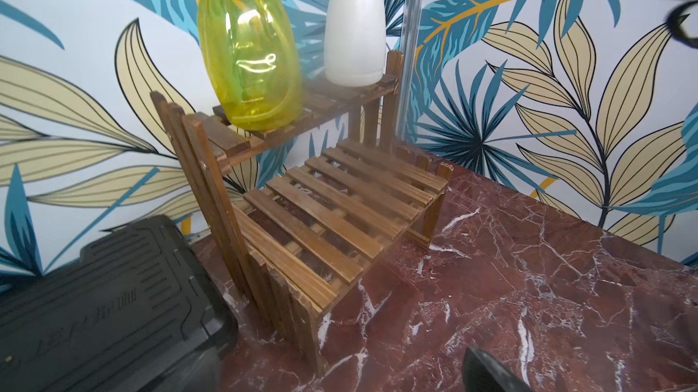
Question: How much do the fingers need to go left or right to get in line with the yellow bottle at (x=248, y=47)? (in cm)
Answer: 7.4 cm to the left

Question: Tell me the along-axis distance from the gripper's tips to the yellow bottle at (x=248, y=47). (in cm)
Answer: 18.0 cm

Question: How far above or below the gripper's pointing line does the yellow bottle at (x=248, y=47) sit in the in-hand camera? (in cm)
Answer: 10.4 cm up

